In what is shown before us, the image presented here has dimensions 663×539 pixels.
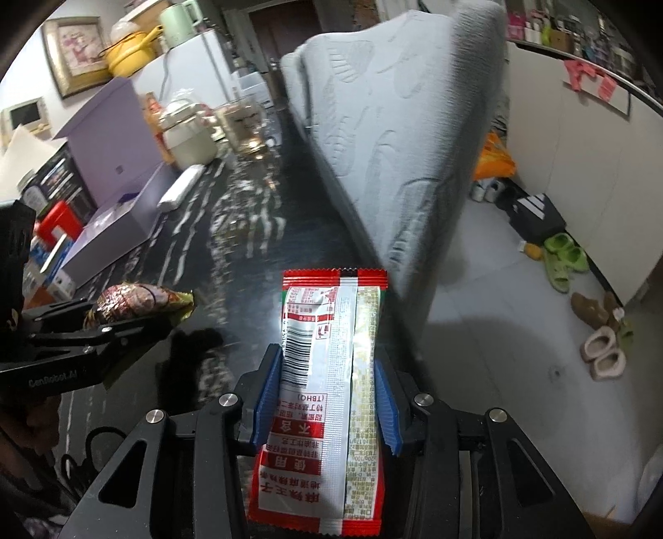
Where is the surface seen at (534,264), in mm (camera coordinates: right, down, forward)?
(994, -90, 919)

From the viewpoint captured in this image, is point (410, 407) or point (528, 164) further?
point (528, 164)

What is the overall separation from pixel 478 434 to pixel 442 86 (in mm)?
186

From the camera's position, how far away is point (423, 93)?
5.77 inches

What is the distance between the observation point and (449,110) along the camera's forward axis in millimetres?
122

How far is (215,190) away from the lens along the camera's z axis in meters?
0.35

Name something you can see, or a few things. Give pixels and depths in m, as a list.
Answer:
- snack bag [137, 301]: 0.136 m

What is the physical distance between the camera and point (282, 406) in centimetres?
10.2

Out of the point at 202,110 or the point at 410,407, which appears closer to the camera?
the point at 410,407

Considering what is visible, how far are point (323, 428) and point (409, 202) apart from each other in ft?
0.60

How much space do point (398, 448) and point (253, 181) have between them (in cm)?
35.0

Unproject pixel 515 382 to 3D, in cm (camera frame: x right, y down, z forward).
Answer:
(66.4, 34.9, 66.5)

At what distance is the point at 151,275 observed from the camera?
0.25m

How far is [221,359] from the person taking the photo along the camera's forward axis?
163mm

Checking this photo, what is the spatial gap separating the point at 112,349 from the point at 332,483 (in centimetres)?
14.4

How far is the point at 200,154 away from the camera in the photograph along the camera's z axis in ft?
1.39

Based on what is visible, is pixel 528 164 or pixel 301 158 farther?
pixel 528 164

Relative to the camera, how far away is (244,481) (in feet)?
0.35
